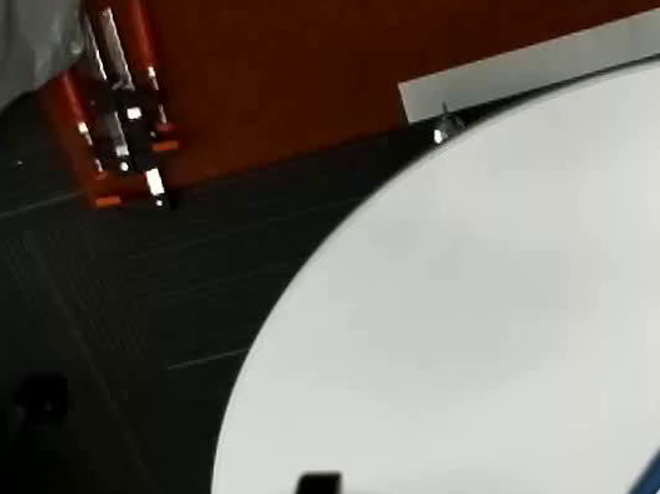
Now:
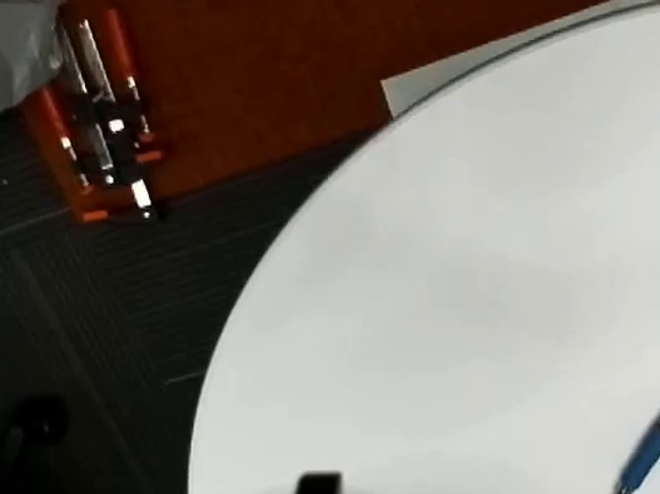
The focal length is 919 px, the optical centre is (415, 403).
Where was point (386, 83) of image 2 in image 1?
[403, 86]
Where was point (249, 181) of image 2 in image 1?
[263, 175]
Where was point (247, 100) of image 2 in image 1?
[265, 95]
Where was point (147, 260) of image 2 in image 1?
[157, 247]
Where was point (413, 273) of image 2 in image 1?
[444, 290]
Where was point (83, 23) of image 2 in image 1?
[106, 11]
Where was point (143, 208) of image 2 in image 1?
[156, 196]
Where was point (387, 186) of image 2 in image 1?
[424, 208]
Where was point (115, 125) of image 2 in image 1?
[133, 113]
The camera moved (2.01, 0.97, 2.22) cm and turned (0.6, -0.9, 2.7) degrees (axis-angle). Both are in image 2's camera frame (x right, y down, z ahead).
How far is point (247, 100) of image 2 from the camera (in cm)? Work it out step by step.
In image 1: (265, 95)
Lens distortion: small
Without the rotation = (265, 95) rotated by (-0.6, 0.9, -2.7) degrees = (266, 113)
Disparity in x = 266 - 247 = 19 px
Pixels from centre = 266 - 415 = -149 px
Depth = (focal length * move right - pixels from centre * move ahead) / disparity = (919 * 2.01 - (-149) * 2.22) / 19 = (1847.19 - (-330.78)) / 19 = 2177.97 / 19 = 114.6 cm
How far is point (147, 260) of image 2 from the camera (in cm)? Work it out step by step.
In image 1: (157, 247)
Lens distortion: small
Without the rotation = (157, 247) rotated by (-0.6, 0.9, -2.7) degrees = (166, 269)
Disparity in x = 166 - 147 = 19 px
Pixels from centre = 166 - 415 = -249 px
Depth = (focal length * move right - pixels from centre * move ahead) / disparity = (919 * 2.01 - (-249) * 2.22) / 19 = (1847.19 - (-552.78)) / 19 = 2399.97 / 19 = 126.3 cm
